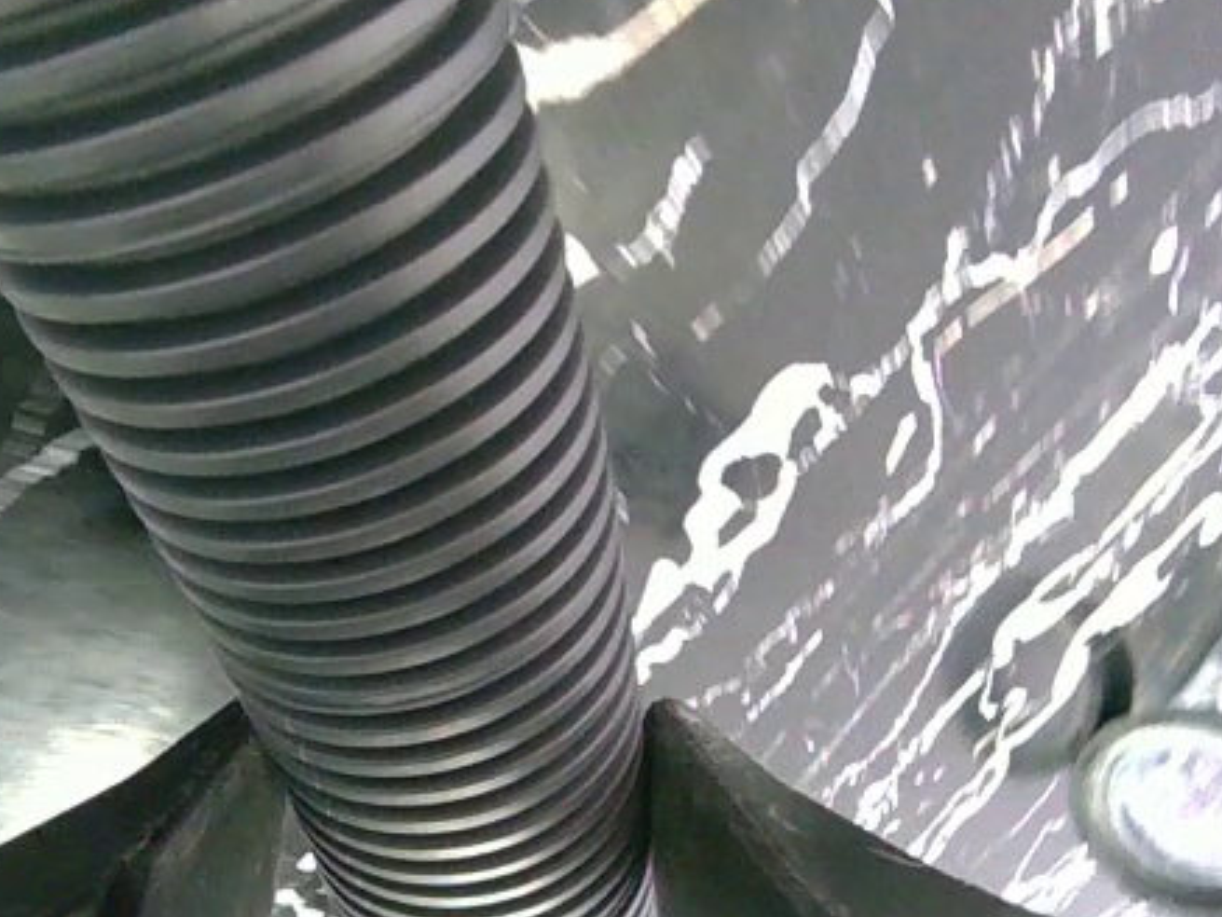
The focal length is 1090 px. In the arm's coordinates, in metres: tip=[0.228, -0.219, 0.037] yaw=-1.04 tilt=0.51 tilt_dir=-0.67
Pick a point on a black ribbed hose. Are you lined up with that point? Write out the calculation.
Black ribbed hose: at (222, 127)
Spot straight below the gripper: (462, 713)
Error right in the picture ~ -0.027 m
Error up in the picture ~ 0.085 m
Picture right, in the arm's axes = (cos(yaw), sin(yaw)) = (cos(-1.04), sin(-1.04)) = (0.506, -0.862)
Picture up, in the arm's axes = (-sin(yaw), cos(yaw)) = (0.862, 0.506)
Move = error right * picture right + error up * picture up = -0.027 * (0.506, -0.862) + 0.085 * (0.862, 0.506) = (0.060, 0.066) m
Target = tip + move = (0.228, -0.219) + (0.060, 0.066) = (0.288, -0.153) m
Distance to move = sqrt(0.060**2 + 0.066**2) = 0.089 m
Lined up (within 0.02 m)? 0.089 >= 0.02, so no
